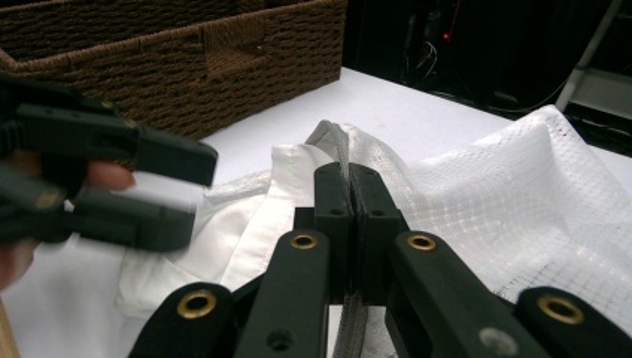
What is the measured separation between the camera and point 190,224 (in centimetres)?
11.8

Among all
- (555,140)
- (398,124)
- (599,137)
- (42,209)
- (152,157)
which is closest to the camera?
(42,209)

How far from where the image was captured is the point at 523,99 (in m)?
1.495

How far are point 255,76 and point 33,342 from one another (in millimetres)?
315

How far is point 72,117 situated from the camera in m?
0.149

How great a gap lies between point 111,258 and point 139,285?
10.9 centimetres

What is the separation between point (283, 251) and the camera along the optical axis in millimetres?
69

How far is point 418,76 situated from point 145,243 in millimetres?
1882

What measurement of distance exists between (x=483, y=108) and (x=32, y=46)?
1.670 metres

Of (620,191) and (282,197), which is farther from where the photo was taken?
(620,191)

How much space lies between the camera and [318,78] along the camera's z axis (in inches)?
18.69

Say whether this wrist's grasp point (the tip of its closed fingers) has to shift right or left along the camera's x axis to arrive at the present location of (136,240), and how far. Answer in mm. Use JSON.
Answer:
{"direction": "left", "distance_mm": 78}

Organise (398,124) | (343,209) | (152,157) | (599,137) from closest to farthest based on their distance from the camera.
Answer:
(343,209) < (152,157) < (398,124) < (599,137)

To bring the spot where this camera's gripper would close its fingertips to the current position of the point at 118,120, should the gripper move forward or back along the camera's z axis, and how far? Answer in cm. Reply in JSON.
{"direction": "forward", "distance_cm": 4.7}

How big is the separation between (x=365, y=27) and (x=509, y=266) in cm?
141.2

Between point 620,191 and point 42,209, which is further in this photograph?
point 620,191

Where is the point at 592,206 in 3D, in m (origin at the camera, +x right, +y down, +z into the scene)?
(0.226, 0.023, 0.262)

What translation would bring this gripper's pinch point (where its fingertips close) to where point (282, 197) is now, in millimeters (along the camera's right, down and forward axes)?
(-27, 4, 64)

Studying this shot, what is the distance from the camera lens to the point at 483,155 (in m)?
0.286

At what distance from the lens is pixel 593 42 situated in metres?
1.185

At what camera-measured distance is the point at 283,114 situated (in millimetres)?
423

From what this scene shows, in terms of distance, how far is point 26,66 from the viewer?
9.40 inches

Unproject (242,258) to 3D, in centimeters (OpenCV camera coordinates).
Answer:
(-3.4, 3.8, 15.3)

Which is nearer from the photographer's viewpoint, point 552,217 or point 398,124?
point 552,217

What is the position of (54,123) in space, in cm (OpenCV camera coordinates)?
(-11.7, -2.5, 14.5)

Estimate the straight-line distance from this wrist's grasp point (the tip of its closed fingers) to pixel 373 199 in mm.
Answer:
26

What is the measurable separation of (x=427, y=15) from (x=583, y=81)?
2.502 feet
